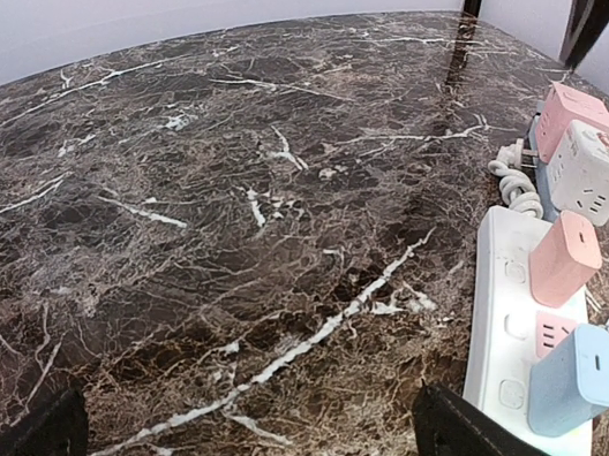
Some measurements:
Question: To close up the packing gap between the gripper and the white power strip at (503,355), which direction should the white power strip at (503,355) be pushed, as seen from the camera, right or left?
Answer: left

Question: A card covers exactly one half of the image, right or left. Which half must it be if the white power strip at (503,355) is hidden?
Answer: right

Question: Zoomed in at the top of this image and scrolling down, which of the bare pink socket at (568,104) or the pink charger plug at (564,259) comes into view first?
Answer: the bare pink socket

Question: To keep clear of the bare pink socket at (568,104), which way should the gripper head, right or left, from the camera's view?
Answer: left

